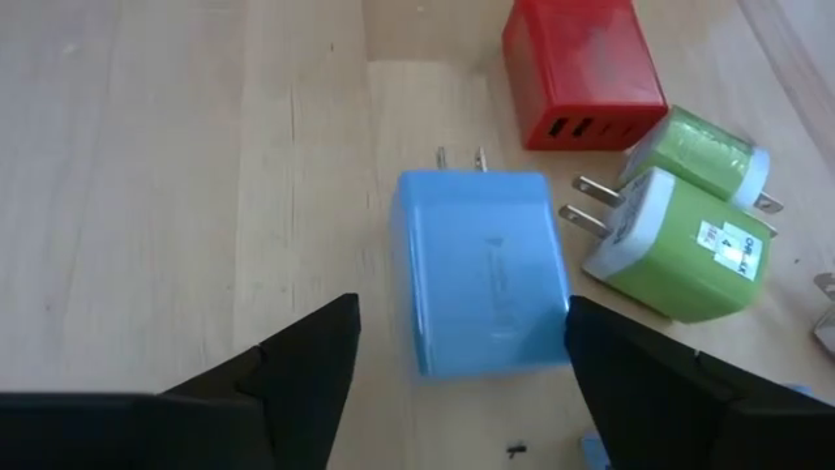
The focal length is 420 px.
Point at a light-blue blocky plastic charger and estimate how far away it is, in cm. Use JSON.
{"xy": [476, 252], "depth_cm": 10.9}
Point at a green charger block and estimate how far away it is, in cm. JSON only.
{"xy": [680, 255], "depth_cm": 11.6}
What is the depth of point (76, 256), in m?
0.127
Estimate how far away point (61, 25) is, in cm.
15.6
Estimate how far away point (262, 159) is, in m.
0.146
